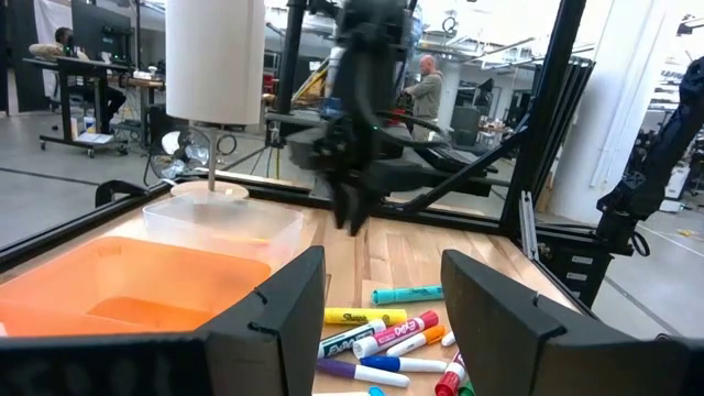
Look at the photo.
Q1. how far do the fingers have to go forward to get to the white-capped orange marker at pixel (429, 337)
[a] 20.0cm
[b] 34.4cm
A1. a

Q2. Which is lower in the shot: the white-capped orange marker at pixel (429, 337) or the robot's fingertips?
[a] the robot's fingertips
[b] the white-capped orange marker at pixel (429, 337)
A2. b

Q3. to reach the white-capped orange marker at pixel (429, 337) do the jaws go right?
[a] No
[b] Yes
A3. b

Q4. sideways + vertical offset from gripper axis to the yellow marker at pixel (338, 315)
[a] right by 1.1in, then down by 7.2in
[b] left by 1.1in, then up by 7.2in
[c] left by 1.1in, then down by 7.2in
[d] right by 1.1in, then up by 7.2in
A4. c

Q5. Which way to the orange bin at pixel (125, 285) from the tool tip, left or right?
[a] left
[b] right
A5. a

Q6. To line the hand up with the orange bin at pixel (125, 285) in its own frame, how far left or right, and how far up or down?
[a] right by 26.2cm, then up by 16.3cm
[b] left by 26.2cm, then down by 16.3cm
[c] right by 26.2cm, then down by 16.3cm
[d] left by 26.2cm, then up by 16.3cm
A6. b

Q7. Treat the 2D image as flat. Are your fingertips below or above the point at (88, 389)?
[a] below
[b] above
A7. b

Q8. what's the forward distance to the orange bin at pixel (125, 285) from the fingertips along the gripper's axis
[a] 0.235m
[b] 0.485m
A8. a

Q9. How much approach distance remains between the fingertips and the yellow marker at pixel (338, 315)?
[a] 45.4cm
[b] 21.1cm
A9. b

